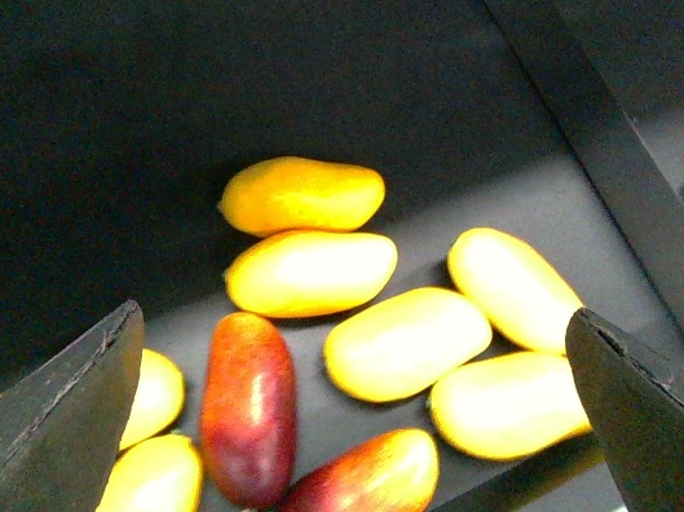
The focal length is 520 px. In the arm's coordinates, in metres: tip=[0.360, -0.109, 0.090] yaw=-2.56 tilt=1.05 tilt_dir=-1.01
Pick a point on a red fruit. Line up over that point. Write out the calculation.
Red fruit: pixel (250, 401)
Where the gripper would land: (303, 451)
Error right in the image ≈ -0.033 m
Error up in the image ≈ 0.022 m
Image right, in the arm's axes = (cos(yaw), sin(yaw)) = (cos(-2.56), sin(-2.56)) = (-0.836, -0.549)
Image up, in the arm's axes = (-sin(yaw), cos(yaw)) = (0.549, -0.836)
Move = error right × image right + error up × image up = -0.033 × (-0.836, -0.549) + 0.022 × (0.549, -0.836) = (0.040, 0.000) m
New position = tip + move = (0.360, -0.109) + (0.040, 0.000) = (0.400, -0.109) m
Distance to move = √(0.040² + 0.000²) = 0.040 m
Lined up to begin with (within 0.02 m)? 0.040 ≥ 0.02, so no
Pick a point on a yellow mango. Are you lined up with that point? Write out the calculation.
Yellow mango: pixel (393, 349)
Where the gripper would land: (303, 451)
Error right in the image ≈ 0.055 m
Error up in the image ≈ 0.057 m
Image right, in the arm's axes = (cos(yaw), sin(yaw)) = (cos(-2.56), sin(-2.56)) = (-0.836, -0.549)
Image up, in the arm's axes = (-sin(yaw), cos(yaw)) = (0.549, -0.836)
Move = error right × image right + error up × image up = 0.055 × (-0.836, -0.549) + 0.057 × (0.549, -0.836) = (-0.015, -0.078) m
New position = tip + move = (0.360, -0.109) + (-0.015, -0.078) = (0.345, -0.187) m
Distance to move = √((-0.015)² + (-0.078)²) = 0.079 m
Lined up (within 0.02 m)? 0.079 ≥ 0.02, so no
